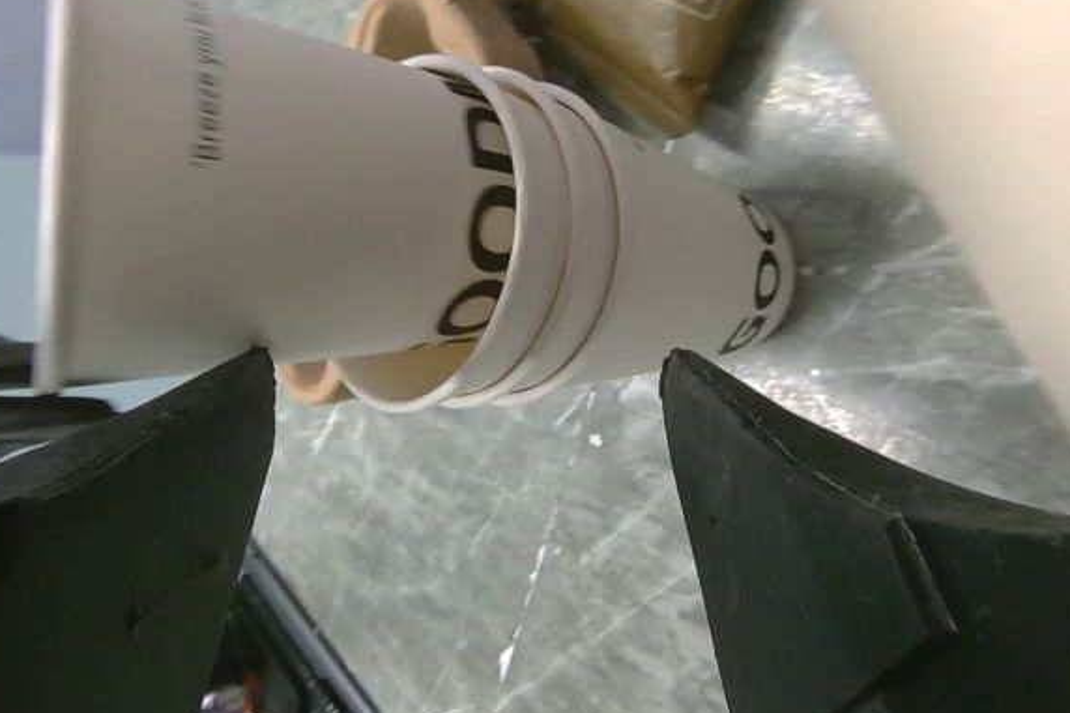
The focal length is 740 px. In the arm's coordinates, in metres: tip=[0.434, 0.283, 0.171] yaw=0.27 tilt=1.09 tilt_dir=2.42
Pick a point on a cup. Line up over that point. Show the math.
Cup: at (255, 182)
Spot straight below the gripper: (566, 348)
Error right in the picture: about -0.004 m
Error up in the picture: about 0.034 m
Picture right, in the arm's axes = (cos(yaw), sin(yaw)) = (cos(0.27), sin(0.27)) = (0.964, 0.267)
Picture up, in the arm's axes = (-sin(yaw), cos(yaw)) = (-0.267, 0.964)
Move = error right * picture right + error up * picture up = -0.004 * (0.964, 0.267) + 0.034 * (-0.267, 0.964) = (-0.013, 0.032) m
Goal = tip + move = (0.434, 0.283) + (-0.013, 0.032) = (0.421, 0.315) m
Distance to move = sqrt((-0.013)^2 + 0.032^2) = 0.035 m
Lined up already (within 0.02 m)? 0.035 >= 0.02, so no
